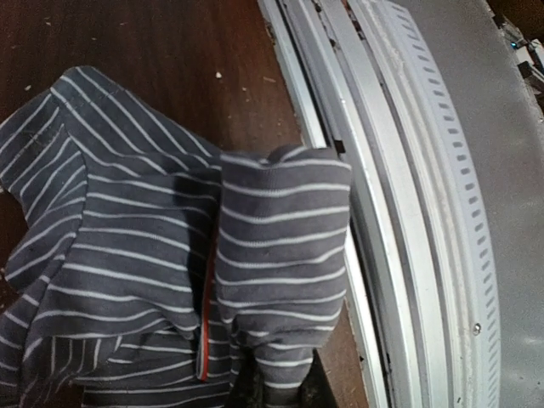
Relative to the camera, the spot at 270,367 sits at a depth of seven centimetres.
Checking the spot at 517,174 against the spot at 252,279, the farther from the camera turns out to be the spot at 517,174.
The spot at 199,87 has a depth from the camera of twelve centimetres.
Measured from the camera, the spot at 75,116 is eight centimetres away.
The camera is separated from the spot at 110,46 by ten centimetres.
